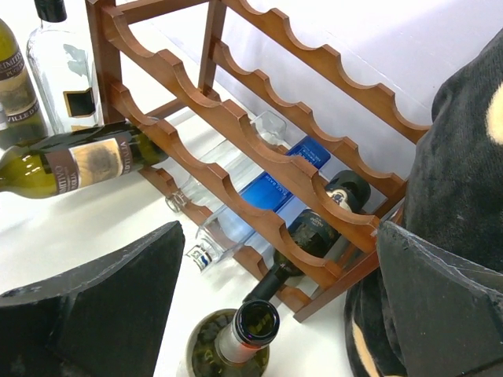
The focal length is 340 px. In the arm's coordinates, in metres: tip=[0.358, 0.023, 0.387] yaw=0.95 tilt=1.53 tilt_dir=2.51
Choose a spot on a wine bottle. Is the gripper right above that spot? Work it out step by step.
Wine bottle: pixel (232, 337)
Where the gripper would land: (212, 330)
Error right in the picture ~ 0.004 m
Error up in the picture ~ -0.021 m
Picture right, in the arm's axes = (cos(yaw), sin(yaw)) = (cos(0.95), sin(0.95)) = (0.582, 0.813)
Picture up, in the arm's axes = (-sin(yaw), cos(yaw)) = (-0.813, 0.582)
Move = error right * picture right + error up * picture up = 0.004 * (0.582, 0.813) + (-0.021) * (-0.813, 0.582) = (0.019, -0.009) m
New position = tip + move = (0.358, 0.023) + (0.019, -0.009) = (0.377, 0.014) m
Length of the move = sqrt(0.019**2 + (-0.009)**2) = 0.021 m
Lined up (within 0.02 m)? 0.021 >= 0.02, so no
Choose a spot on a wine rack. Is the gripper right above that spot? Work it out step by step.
Wine rack: pixel (336, 275)
Where the gripper would land: (212, 330)
Error right in the picture ~ 0.144 m
Error up in the picture ~ 0.084 m
Picture right, in the arm's axes = (cos(yaw), sin(yaw)) = (cos(0.95), sin(0.95)) = (0.582, 0.813)
Picture up, in the arm's axes = (-sin(yaw), cos(yaw)) = (-0.813, 0.582)
Move = error right * picture right + error up * picture up = 0.144 * (0.582, 0.813) + 0.084 * (-0.813, 0.582) = (0.016, 0.166) m
New position = tip + move = (0.358, 0.023) + (0.016, 0.166) = (0.374, 0.189) m
Length of the move = sqrt(0.016**2 + 0.166**2) = 0.167 m
Lined up (within 0.02 m)? 0.167 >= 0.02, so no
